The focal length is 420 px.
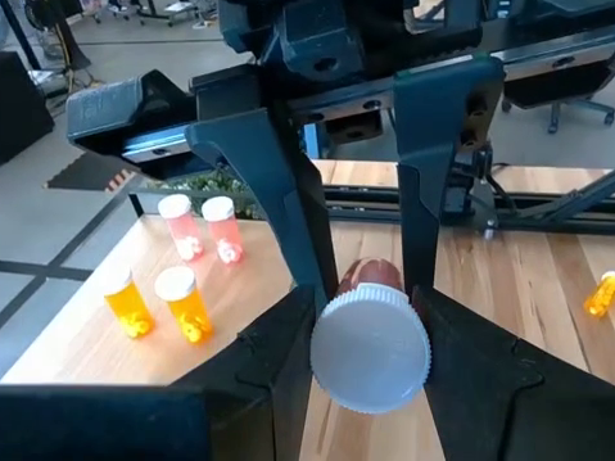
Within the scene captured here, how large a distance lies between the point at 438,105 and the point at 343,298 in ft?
0.227

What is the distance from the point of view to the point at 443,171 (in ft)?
0.431

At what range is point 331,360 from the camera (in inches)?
3.52

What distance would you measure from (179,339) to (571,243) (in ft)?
1.753

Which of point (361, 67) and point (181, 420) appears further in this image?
point (361, 67)

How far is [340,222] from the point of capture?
659mm

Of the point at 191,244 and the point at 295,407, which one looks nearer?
the point at 295,407

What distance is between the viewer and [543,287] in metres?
0.510

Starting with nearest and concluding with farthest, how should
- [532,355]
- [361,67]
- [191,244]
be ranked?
[532,355] → [361,67] → [191,244]

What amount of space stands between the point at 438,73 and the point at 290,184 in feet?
0.180

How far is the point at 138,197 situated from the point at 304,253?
379 mm

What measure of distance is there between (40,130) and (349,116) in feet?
11.570

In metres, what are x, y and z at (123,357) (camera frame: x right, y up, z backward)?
(-0.140, -0.097, -0.325)

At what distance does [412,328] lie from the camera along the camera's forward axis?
8.7 centimetres

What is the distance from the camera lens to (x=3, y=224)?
230.2 centimetres

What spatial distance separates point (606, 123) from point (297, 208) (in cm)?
300.9

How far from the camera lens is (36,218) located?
2.305 m

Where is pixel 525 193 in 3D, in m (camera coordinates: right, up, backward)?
(0.338, 0.058, -0.622)

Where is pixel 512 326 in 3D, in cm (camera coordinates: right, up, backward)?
(24.1, -11.3, -47.1)

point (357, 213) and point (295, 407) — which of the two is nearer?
point (295, 407)

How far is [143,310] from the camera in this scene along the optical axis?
0.333 metres

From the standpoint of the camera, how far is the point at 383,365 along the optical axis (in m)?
0.088

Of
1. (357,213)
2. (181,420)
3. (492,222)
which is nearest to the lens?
(181,420)
